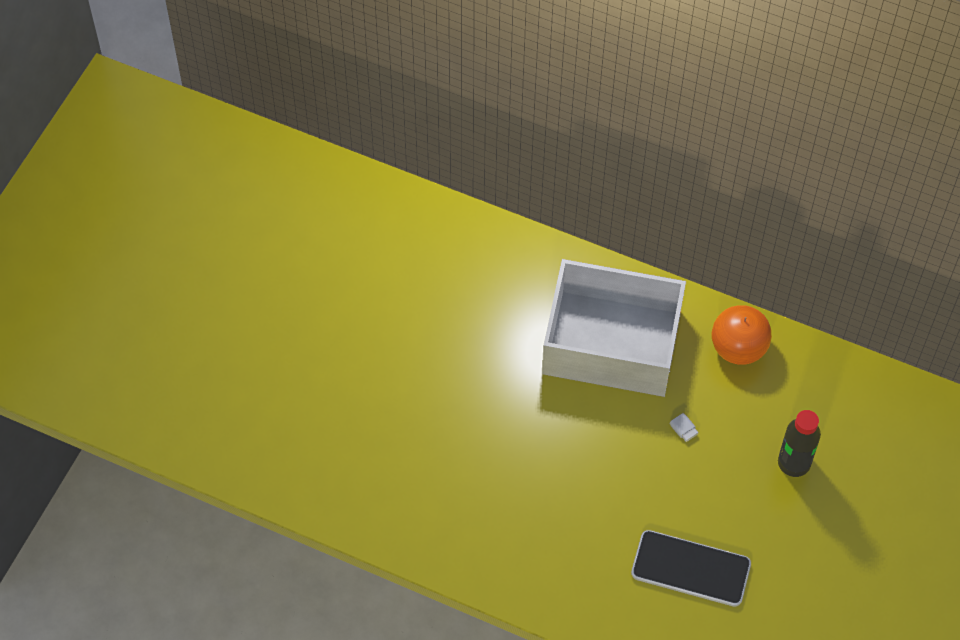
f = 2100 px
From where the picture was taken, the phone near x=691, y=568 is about 2.80 metres away.
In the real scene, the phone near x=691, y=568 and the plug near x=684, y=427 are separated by 0.21 metres, point to point.
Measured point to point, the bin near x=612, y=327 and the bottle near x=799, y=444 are 0.34 metres apart.
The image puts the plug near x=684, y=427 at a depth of 2.90 metres.
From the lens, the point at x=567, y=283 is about 2.99 metres away.
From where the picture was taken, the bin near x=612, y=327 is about 2.98 metres away.
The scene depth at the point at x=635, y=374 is 2.90 metres.
